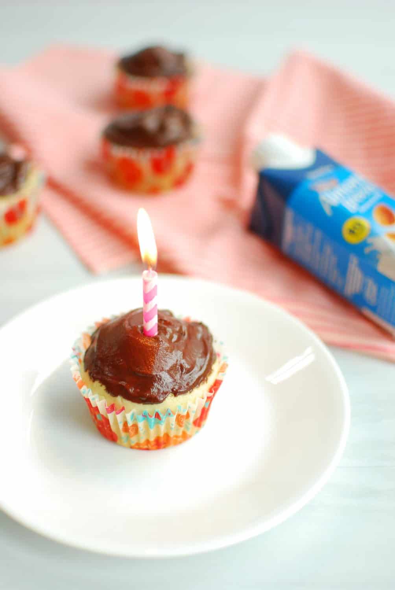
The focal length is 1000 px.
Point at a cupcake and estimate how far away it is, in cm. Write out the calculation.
Pixel: (148, 378)
Opposite edges: (71, 371), (220, 384)
Size in pixels = √((220 - 71)² + (384 - 371)²) = 150 px
Real size ≈ 7.0 cm
Depth = focal length × real size / size in pixels = 1000 × 7.0 / 150 = 46.7 cm
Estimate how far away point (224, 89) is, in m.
0.86
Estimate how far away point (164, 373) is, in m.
0.47
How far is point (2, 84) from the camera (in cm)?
79.3
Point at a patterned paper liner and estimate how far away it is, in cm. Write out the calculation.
Pixel: (141, 419)
Opposite edges: (78, 388), (204, 423)
Size in pixels = √((204 - 78)² + (423 - 388)²) = 131 px
Real size ≈ 6.2 cm
Depth = focal length × real size / size in pixels = 1000 × 6.2 / 131 = 47.3 cm
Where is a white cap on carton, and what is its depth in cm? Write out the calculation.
Pixel: (281, 153)
Opposite edges: (252, 153), (314, 155)
Size in pixels = √((314 - 252)² + (155 - 153)²) = 62 px
Real size ≈ 3.9 cm
Depth = focal length × real size / size in pixels = 1000 × 3.9 / 62 = 62.9 cm
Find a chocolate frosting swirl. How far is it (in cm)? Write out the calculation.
Pixel: (150, 357)
Opposite edges: (83, 360), (215, 354)
Size in pixels = √((215 - 83)² + (360 - 354)²) = 132 px
Real size ≈ 6.1 cm
Depth = focal length × real size / size in pixels = 1000 × 6.1 / 132 = 46.2 cm
